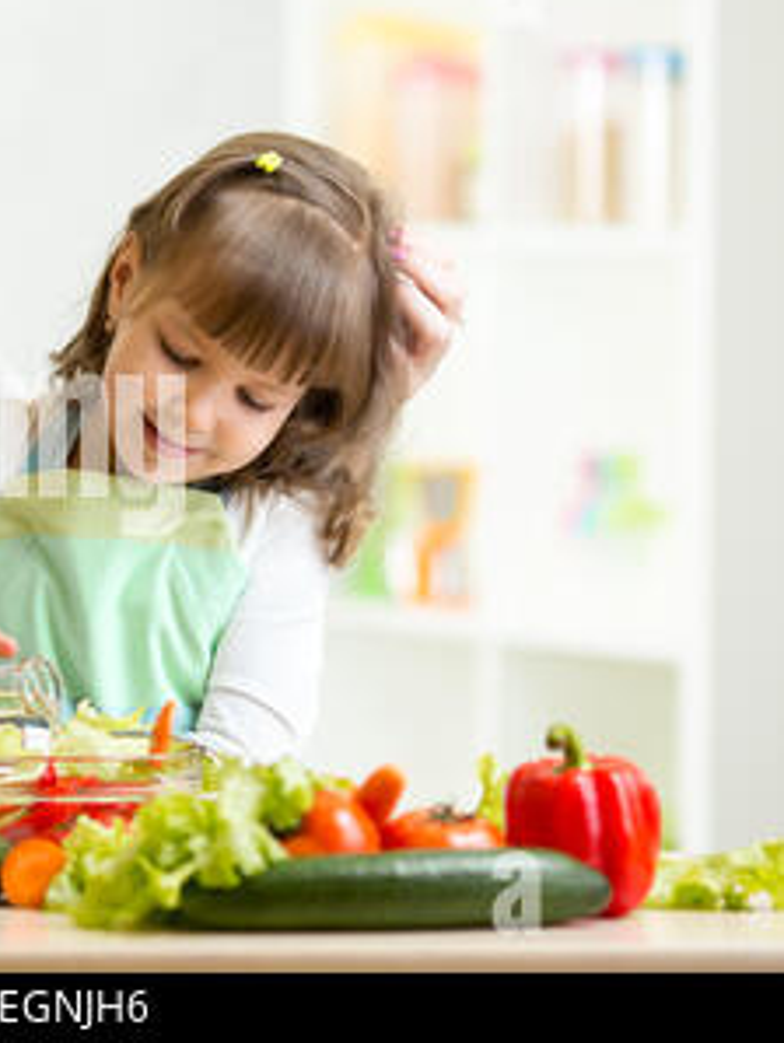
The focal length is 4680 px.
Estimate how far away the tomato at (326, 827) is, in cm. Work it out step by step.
Edge pixels: (285, 839), (380, 839)
True size ≈ 5.1 cm
Apparent size = 380 - 285 = 95 px
Distance from the camera = focal length × true size / apparent size = 4680 × 5.1 / 95 = 251.2 cm
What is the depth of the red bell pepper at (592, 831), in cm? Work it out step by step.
Edge pixels: (509, 773), (655, 882)
True size ≈ 9.8 cm
Apparent size = √((655 - 509)² + (882 - 773)²) = 182 px
Distance from the camera = focal length × true size / apparent size = 4680 × 9.8 / 182 = 252.0 cm
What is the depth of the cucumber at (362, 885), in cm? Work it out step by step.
Edge pixels: (182, 893), (611, 888)
True size ≈ 22.5 cm
Apparent size = √((611 - 182)² + (893 - 888)²) = 429 px
Distance from the camera = focal length × true size / apparent size = 4680 × 22.5 / 429 = 245.5 cm
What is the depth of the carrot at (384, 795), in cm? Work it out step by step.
Edge pixels: (404, 773), (365, 812)
True size ≈ 3.0 cm
Apparent size = √((404 - 365)² + (812 - 773)²) = 55 px
Distance from the camera = focal length × true size / apparent size = 4680 × 3.0 / 55 = 255.3 cm
